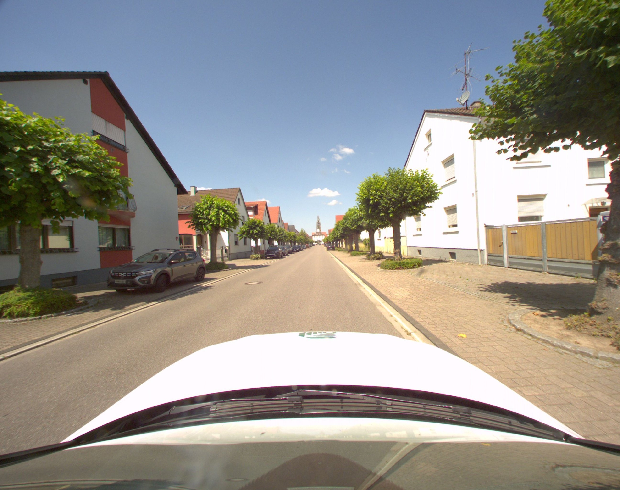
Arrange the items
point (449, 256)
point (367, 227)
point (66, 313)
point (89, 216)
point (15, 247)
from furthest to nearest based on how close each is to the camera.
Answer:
point (367, 227), point (449, 256), point (15, 247), point (89, 216), point (66, 313)

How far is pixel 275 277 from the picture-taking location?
10789mm

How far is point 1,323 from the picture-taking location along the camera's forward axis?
5.14m

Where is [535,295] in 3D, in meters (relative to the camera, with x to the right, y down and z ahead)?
(5.04, 1.17, 5.30)

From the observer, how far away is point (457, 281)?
24.7ft

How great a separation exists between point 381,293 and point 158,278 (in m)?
7.81

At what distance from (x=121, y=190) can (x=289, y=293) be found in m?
6.30

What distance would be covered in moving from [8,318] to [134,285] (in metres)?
2.81

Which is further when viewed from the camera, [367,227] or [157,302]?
[367,227]

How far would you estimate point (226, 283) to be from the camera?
10.0 meters

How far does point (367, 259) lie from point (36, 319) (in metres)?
16.9

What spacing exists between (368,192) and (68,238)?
13.8m

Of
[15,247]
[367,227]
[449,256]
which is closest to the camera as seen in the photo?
[15,247]

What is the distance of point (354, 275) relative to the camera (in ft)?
35.6

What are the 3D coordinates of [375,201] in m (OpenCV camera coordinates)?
(3.03, -2.03, 11.42)

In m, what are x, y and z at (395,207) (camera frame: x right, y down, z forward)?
(3.74, -1.63, 10.68)

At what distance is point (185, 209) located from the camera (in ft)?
84.0

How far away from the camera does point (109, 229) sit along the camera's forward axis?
12290mm

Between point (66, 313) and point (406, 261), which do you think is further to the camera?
point (406, 261)

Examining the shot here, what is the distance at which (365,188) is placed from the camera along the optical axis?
12.0 metres

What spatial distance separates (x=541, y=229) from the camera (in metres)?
7.76

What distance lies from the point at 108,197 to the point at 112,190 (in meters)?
0.49

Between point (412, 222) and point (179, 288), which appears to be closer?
point (179, 288)
